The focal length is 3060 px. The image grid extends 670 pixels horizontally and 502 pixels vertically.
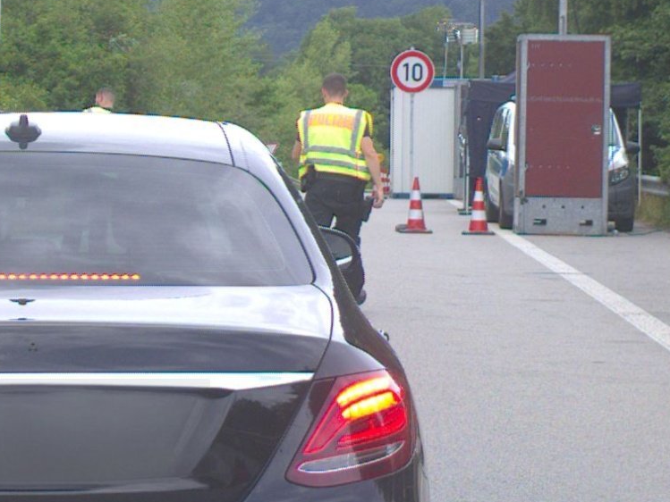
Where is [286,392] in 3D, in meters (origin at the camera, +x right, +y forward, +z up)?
(-0.10, 6.22, -0.29)

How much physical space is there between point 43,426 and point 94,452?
0.14 m

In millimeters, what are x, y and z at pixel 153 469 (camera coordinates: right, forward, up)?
(-369, 6240, -442)

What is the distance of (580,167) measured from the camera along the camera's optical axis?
136 ft

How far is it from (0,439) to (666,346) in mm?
14145

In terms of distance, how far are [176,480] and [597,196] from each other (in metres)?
35.5

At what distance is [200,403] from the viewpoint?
20.1 ft

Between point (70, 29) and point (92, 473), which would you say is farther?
point (70, 29)

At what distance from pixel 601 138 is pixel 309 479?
116 feet

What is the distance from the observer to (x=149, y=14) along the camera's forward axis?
6350 centimetres

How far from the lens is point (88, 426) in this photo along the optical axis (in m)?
6.22

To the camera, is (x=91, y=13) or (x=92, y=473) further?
(x=91, y=13)

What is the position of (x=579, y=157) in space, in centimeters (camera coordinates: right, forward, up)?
(329, 4146, 125)

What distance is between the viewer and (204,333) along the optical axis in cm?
623

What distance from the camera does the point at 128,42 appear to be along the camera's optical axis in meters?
60.8

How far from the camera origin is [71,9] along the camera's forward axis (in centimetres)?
6150

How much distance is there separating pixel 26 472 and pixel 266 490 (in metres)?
0.50

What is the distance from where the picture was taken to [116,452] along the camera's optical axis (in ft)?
20.6

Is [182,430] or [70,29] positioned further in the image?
[70,29]

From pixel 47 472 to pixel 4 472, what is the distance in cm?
9

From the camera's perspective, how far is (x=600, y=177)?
4145 centimetres
